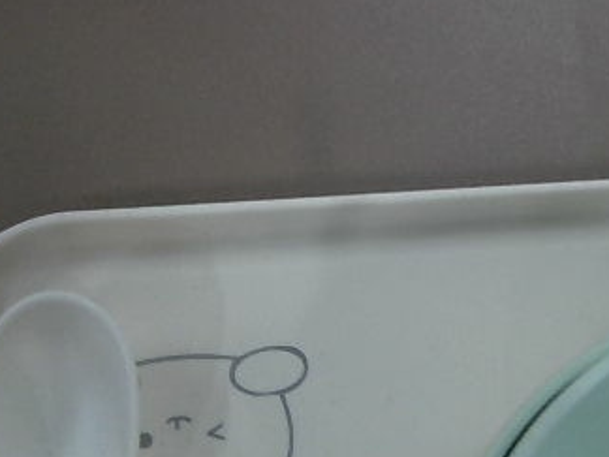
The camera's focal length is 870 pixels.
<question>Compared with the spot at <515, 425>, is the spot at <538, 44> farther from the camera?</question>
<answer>Yep</answer>
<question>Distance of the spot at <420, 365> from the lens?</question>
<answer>8.8 inches</answer>
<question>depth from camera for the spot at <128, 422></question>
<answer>8.1 inches</answer>
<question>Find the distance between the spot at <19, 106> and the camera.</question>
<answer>9.4 inches</answer>
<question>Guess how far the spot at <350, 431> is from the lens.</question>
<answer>8.7 inches</answer>
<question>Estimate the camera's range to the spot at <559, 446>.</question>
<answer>7.3 inches</answer>
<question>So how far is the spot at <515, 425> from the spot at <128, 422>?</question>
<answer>3.6 inches</answer>
